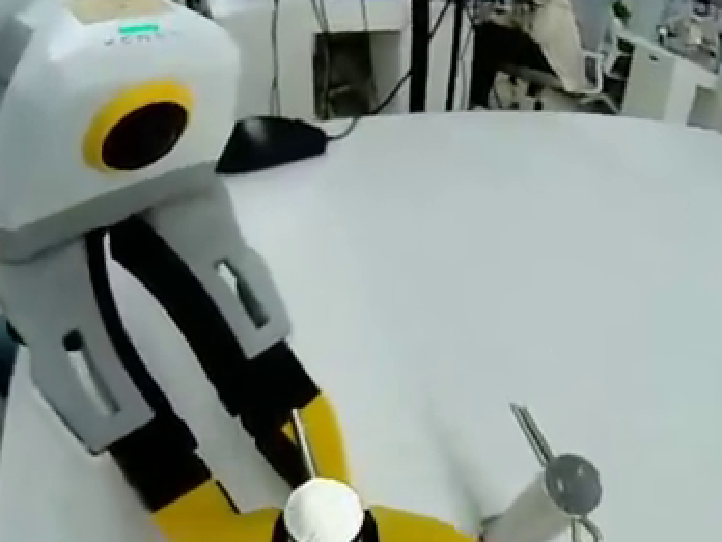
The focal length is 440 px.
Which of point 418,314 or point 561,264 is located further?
point 561,264

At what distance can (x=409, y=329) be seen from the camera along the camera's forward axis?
230mm

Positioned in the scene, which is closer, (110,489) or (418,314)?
(110,489)

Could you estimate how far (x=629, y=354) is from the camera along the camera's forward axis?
221 mm

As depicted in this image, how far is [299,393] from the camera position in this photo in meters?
0.135

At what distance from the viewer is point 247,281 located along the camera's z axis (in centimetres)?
14.2

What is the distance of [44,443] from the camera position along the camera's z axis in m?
0.159

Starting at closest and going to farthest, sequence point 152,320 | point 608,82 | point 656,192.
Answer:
point 152,320 → point 656,192 → point 608,82

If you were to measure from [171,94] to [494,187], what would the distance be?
316 millimetres

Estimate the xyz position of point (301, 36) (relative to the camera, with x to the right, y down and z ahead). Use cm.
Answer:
(-22.2, -100.4, 166.7)

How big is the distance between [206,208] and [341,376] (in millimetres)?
105

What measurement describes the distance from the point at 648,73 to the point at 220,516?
359.0cm

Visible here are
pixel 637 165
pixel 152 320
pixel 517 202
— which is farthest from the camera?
pixel 637 165

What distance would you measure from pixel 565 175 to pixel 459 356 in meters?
0.271

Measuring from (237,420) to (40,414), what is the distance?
0.356 ft

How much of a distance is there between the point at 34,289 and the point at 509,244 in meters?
0.277

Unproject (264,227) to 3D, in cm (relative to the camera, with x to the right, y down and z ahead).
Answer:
(-6.6, -3.1, 29.8)

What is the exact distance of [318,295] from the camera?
24.7 centimetres

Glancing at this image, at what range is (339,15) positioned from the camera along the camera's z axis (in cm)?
170.9

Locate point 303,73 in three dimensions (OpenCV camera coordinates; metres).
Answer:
(-0.226, -0.864, 1.768)

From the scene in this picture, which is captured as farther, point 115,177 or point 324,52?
point 324,52

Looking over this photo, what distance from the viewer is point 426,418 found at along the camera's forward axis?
0.615ft

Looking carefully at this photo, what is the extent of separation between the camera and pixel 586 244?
30.3cm
